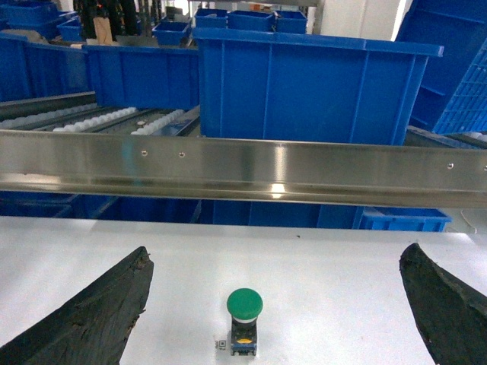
Q1. From the fingertips, how far forward (along the gripper axis) is the green button at pixel (244, 318)? Use a full sentence.
A1. The forward distance from the fingertips along the approach axis to the green button at pixel (244, 318) is 12.7 cm.

Q2. Tell me the sideways distance I'd have to cover to line up with the green button at pixel (244, 318). Use a full sentence.
A2. The side offset from the fingertips to the green button at pixel (244, 318) works out to 1.5 cm left.

